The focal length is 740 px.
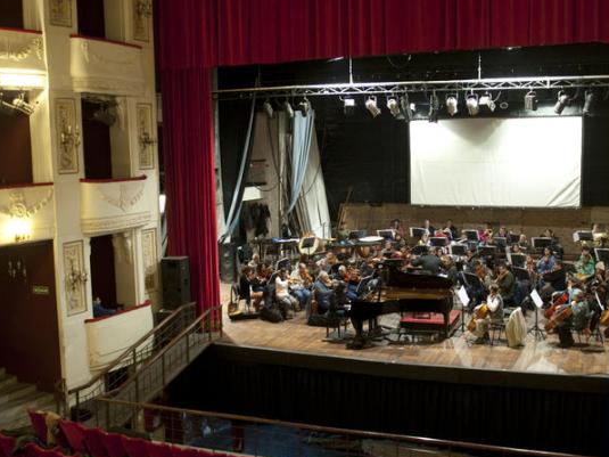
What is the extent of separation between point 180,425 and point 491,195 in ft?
36.2

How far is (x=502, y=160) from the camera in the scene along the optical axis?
20.1m

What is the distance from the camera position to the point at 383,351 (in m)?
13.2

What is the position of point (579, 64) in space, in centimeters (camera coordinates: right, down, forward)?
(581, -345, 1539)

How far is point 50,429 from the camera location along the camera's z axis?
982cm

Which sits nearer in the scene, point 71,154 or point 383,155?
point 71,154

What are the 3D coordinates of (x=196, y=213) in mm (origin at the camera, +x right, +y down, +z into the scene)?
(-2319, -317, 16262)

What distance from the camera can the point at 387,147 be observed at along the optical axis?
22255 millimetres

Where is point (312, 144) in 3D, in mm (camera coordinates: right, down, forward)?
(263, -2568, 22774)

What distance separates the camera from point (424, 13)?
13.4 metres

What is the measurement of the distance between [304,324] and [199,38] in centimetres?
621

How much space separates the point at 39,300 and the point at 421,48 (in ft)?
26.9

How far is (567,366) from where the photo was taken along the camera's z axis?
11.9 meters

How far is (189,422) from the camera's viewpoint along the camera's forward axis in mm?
13565

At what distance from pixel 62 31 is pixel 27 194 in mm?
2983

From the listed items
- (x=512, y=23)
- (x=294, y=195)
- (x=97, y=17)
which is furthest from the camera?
(x=294, y=195)

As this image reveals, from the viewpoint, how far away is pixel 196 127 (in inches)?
632

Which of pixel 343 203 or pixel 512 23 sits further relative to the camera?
pixel 343 203

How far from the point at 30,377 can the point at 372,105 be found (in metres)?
8.85

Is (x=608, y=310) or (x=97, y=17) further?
(x=97, y=17)

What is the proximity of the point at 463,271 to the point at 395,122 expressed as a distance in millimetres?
7983

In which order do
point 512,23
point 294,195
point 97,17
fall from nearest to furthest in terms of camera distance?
point 512,23 < point 97,17 < point 294,195

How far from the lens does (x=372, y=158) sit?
2253 cm
